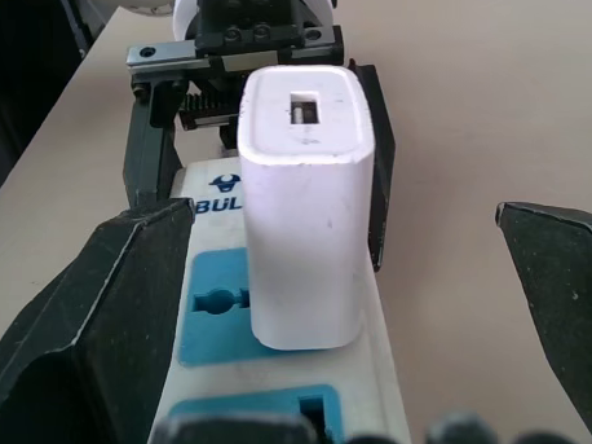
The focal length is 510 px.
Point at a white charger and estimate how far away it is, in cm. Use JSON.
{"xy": [304, 137], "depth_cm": 9.3}
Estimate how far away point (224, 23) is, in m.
0.17
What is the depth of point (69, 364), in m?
0.06
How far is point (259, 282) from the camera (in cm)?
9.5
